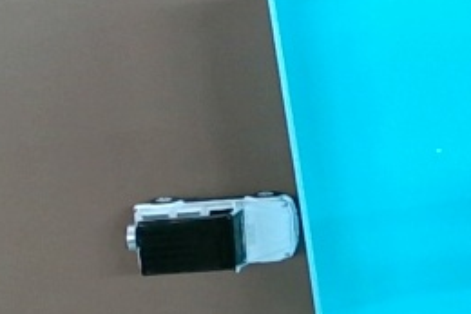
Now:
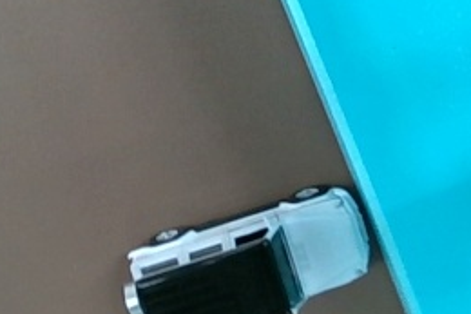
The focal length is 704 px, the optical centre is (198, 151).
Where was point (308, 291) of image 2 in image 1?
[250, 258]
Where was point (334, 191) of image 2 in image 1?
[283, 196]
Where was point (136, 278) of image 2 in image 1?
[138, 221]
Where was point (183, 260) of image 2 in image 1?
[172, 216]
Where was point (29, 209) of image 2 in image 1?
[74, 160]
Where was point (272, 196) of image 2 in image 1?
[239, 191]
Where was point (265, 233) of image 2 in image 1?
[230, 211]
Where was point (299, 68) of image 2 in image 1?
[280, 109]
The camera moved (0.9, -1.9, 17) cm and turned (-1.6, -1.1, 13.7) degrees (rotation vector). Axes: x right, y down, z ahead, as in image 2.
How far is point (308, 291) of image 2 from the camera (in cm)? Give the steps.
In image 1: (250, 258)
Lens distortion: small
With the camera's turn undone = (250, 258) rotated by (1.6, 1.1, -13.7) degrees = (285, 221)
Disparity in y = 221 - 291 = -70 px
Pixels from centre = 221 - 151 = 70 px
Depth = (focal length * move down - pixels from centre * move ahead) / disparity = (704 * (-1.9) - 70 * 17) / (-70) = (-1337.6 - 1190) / (-70) = -2527.6 / (-70) = 36.1 cm
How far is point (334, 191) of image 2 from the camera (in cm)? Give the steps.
In image 1: (283, 196)
Lens distortion: small
With the camera's turn undone = (283, 196) rotated by (1.6, 1.1, -13.7) degrees = (302, 154)
Disparity in y = 154 - 191 = -37 px
Pixels from centre = 154 - 151 = 3 px
Depth = (focal length * move down - pixels from centre * move ahead) / disparity = (704 * (-1.9) - 3 * 17) / (-37) = (-1337.6 - 51) / (-37) = -1388.6 / (-37) = 37.5 cm
